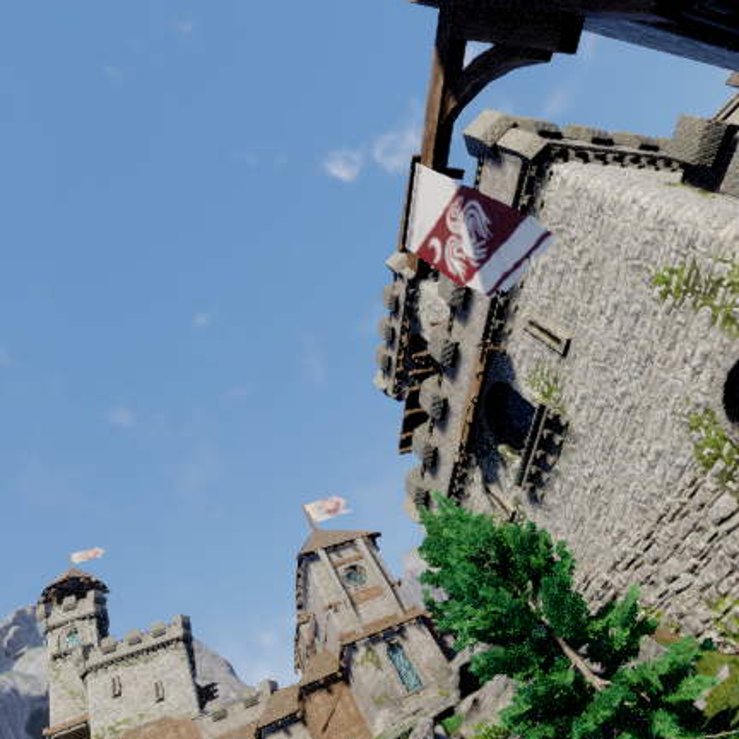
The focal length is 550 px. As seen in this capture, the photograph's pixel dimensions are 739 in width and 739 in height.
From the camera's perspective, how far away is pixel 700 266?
14544 millimetres

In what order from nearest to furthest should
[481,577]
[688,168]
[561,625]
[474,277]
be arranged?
[474,277] < [561,625] < [481,577] < [688,168]

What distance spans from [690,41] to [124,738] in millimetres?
68837

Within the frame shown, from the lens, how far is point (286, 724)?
38.1 meters

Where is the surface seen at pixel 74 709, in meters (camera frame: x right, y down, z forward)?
(-31.27, 36.73, 60.09)

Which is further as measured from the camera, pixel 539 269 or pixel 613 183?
pixel 539 269

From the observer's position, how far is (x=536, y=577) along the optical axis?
36.6ft

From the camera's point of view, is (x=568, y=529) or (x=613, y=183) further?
(x=568, y=529)

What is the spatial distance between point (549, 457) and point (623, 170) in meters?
11.1

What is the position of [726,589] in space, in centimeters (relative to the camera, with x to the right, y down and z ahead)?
(1005, 616, 1372)

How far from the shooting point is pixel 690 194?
17.0 metres

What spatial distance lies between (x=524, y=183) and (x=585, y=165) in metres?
2.23

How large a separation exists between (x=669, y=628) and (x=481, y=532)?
8.90 metres

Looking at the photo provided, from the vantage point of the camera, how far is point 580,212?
60.3ft

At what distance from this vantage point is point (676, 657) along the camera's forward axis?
318 inches

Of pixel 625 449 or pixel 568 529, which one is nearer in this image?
pixel 625 449

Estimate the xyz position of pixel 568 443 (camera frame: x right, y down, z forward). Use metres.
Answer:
(7.68, 2.85, 19.91)

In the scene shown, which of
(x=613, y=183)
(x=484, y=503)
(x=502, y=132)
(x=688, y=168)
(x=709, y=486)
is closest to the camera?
(x=709, y=486)

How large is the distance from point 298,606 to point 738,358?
42.6m

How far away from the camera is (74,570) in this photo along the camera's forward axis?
77559 mm

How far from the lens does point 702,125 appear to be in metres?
17.8

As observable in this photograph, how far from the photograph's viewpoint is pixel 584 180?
18291mm

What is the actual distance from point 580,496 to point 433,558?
670 cm
